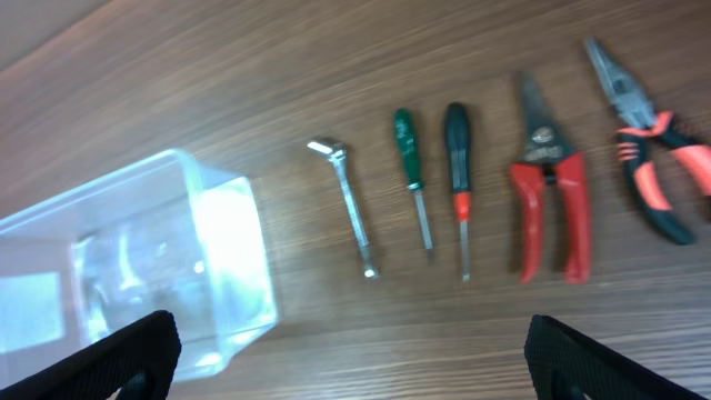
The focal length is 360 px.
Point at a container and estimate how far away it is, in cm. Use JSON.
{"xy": [141, 243], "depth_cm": 42.9}
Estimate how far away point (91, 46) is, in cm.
47.8
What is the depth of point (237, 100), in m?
0.39
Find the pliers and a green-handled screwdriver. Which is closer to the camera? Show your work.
Pliers: at (551, 165), depth: about 27.9 cm
Green-handled screwdriver: at (406, 137), depth: about 31.2 cm
Comparison: 27.9 < 31.2
Answer: pliers
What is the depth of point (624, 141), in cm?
26.2
